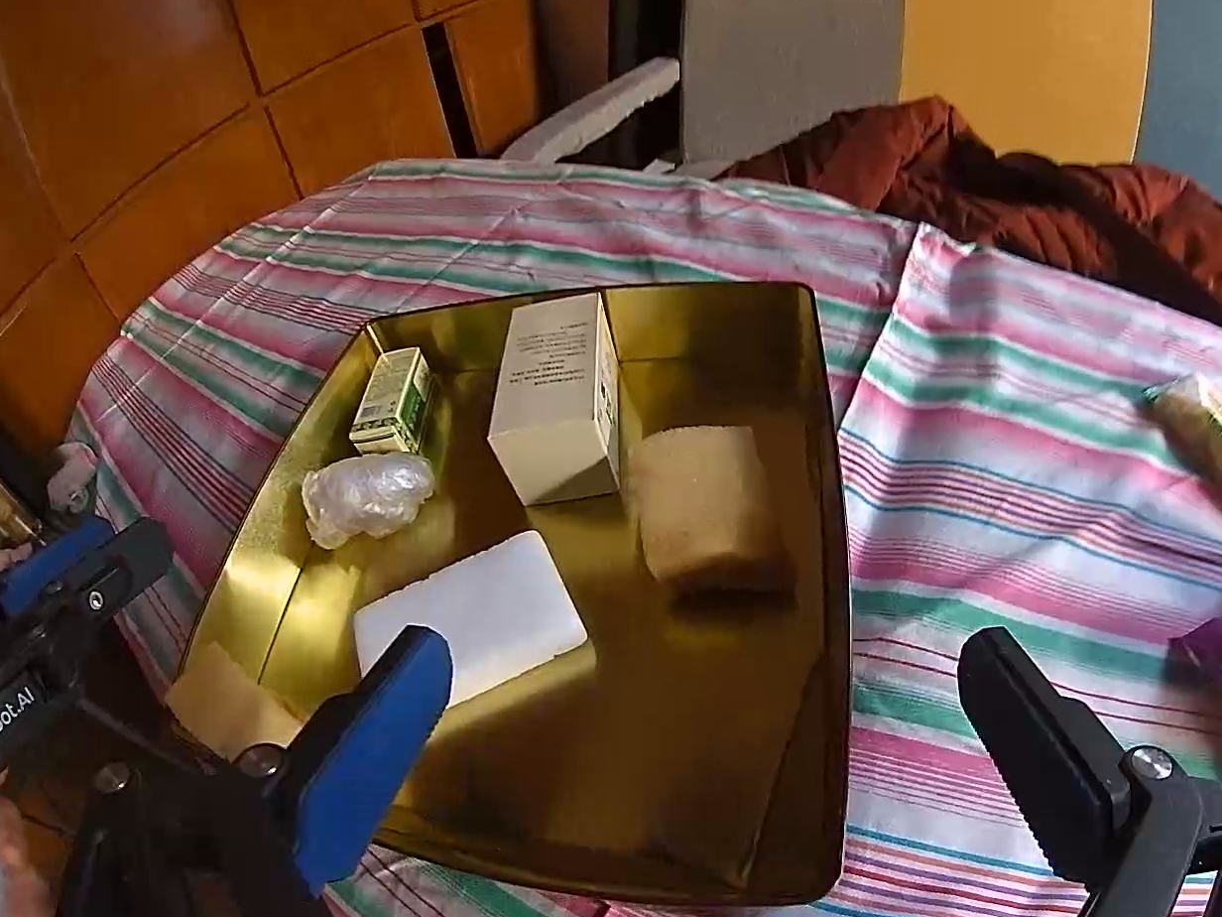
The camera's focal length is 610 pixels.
What would you say the width of the tan sponge cube at x=697, y=484 is?
A. 5.3 centimetres
B. 3.5 centimetres
Answer:
A.
Calculate the distance from the gold tray at x=670, y=762 to the tan sponge cube at x=697, y=484.
A. 5.4 centimetres
B. 11.1 centimetres
Answer:
B.
whats closer to the camera the tan sponge cube at x=697, y=484 or the gold tray at x=670, y=762
A. the gold tray
B. the tan sponge cube
Answer:
A.
